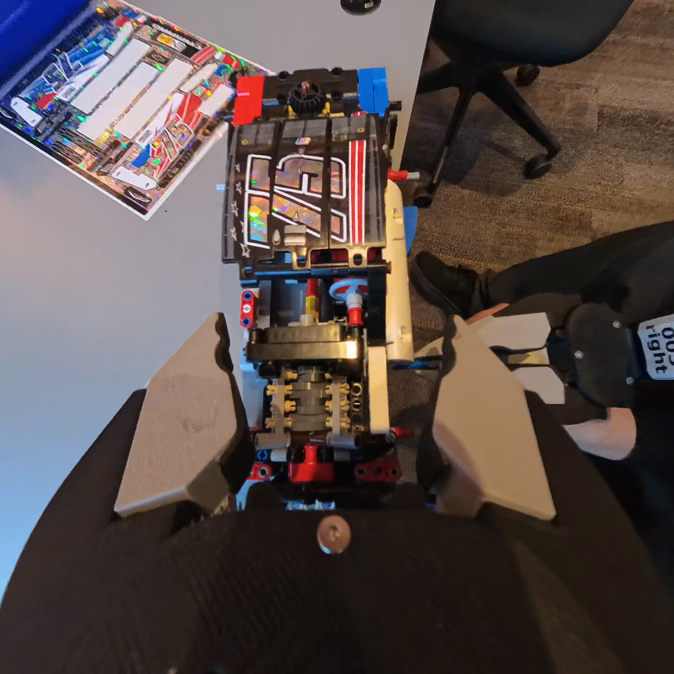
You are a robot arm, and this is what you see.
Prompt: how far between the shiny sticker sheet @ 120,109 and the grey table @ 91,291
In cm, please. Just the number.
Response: 16.0

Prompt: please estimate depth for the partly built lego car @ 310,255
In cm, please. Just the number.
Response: 12.1

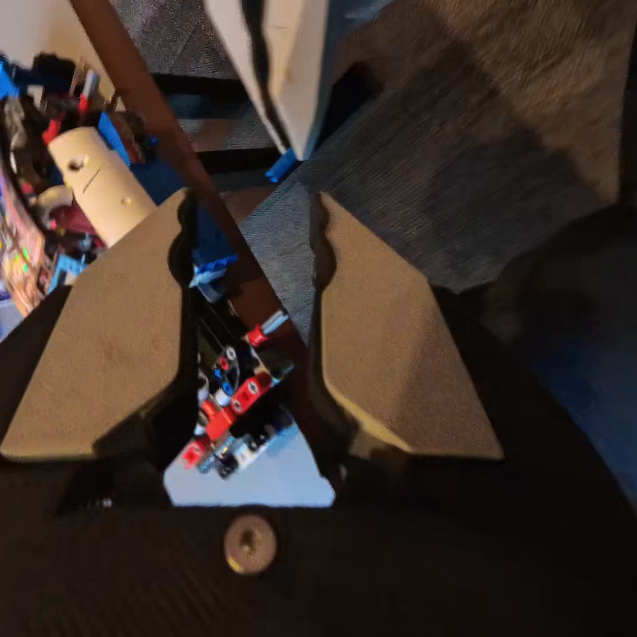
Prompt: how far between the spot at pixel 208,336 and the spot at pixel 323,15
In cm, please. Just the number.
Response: 14.1

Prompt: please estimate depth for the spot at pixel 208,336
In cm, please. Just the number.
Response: 20.4

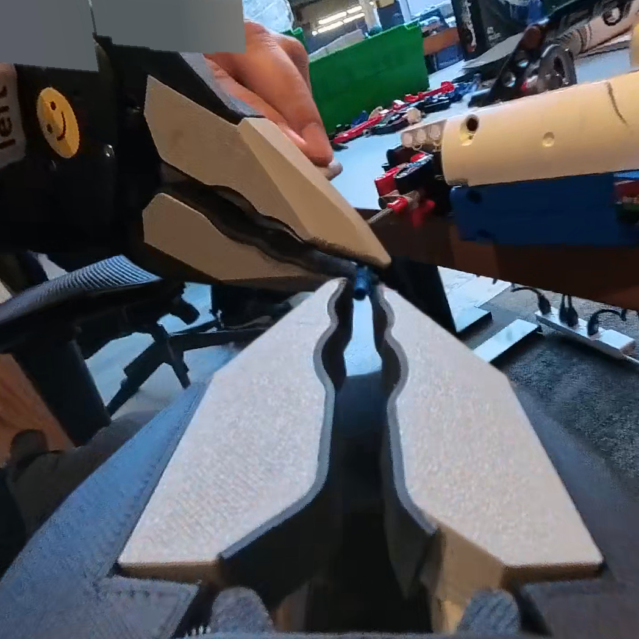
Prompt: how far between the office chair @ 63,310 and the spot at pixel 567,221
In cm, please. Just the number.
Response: 36.8

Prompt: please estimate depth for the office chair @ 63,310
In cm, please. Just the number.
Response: 39.6

